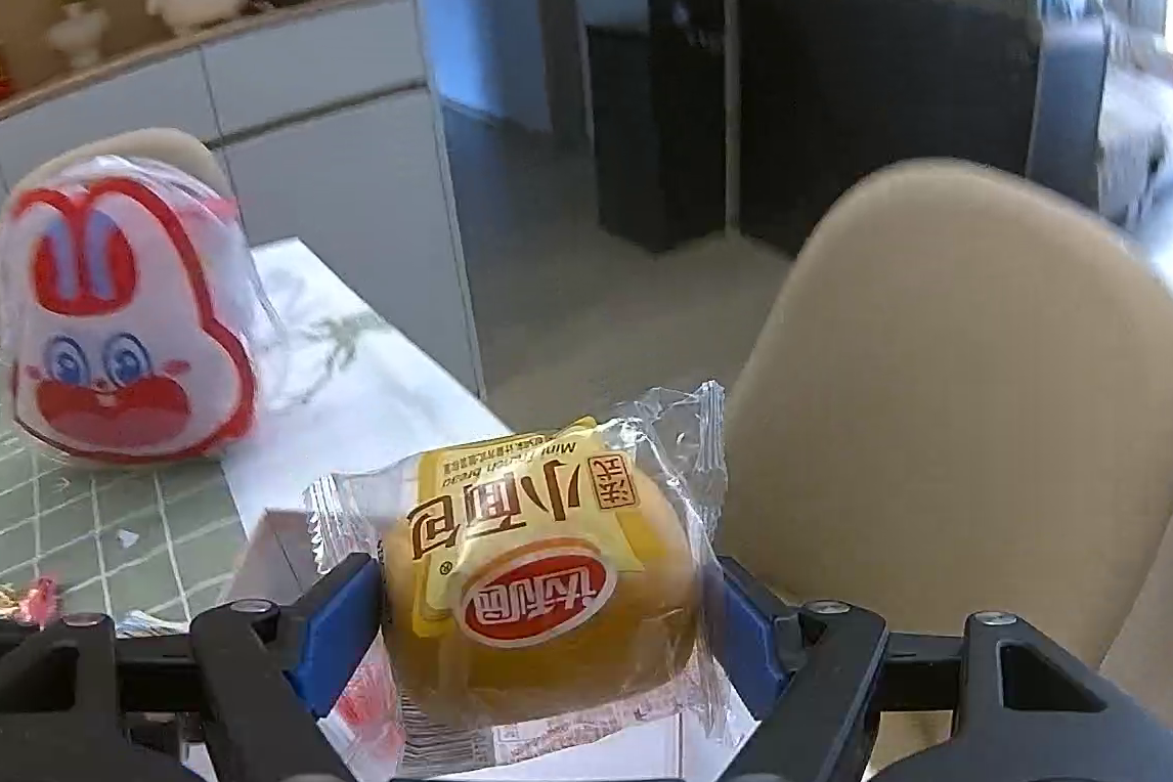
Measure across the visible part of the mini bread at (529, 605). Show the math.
Real span ≈ 5.2 cm
Opposite edges: (385, 636), (697, 571)
Span in pixels = √((697 − 385)² + (636 − 571)²) = 319 px
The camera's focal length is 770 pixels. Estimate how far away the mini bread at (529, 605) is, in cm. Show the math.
Depth = focal length × real span ÷ span in pixels = 770 × 5.2 ÷ 319 = 12.6 cm
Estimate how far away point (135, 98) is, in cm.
116.1
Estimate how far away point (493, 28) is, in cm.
321.0
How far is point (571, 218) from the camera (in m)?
2.66
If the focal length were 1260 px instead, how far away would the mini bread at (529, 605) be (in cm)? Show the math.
Depth = focal length × real span ÷ span in pixels = 1260 × 5.2 ÷ 319 = 20.5 cm
